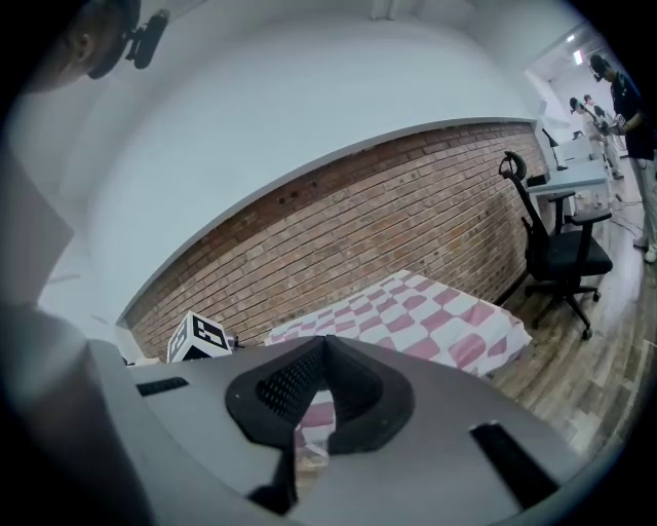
What's the depth to point [223, 337]? Report lengths in meters.
From the viewpoint of this photo, point [223, 337] is 0.184 m away.
Point [437, 336] or point [345, 279]: which one is nearer the camera?
Depth-wise, of point [437, 336] and point [345, 279], the nearer is point [437, 336].
How much distance lies between point [307, 237] and point [437, 336], point to point? Report lengths in meters.
From point [307, 237] to point [437, 336] it is 0.684 m.
Any idea how far point [366, 190] is from point [345, 279]? Report lengths in meters.
Measured in 3D, the distance from point [366, 190] to point [345, 279] is 0.491 m.
